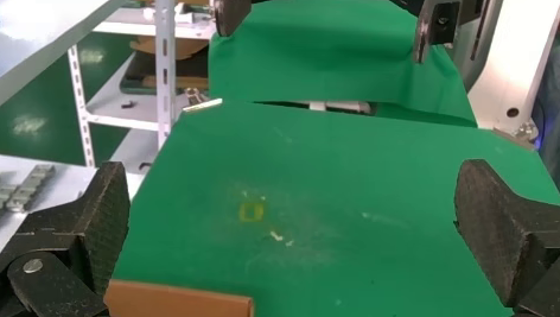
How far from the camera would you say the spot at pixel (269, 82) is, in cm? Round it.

146 cm.

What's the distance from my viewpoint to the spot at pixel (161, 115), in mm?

Roughly 871 mm.

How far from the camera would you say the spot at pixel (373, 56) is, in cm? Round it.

Close to 138 cm.

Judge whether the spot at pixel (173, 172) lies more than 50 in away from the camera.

No.

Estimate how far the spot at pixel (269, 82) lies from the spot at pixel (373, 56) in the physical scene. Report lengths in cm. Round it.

About 29 cm, straight-line.

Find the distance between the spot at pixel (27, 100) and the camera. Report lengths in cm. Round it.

It's roughly 237 cm from the lens.

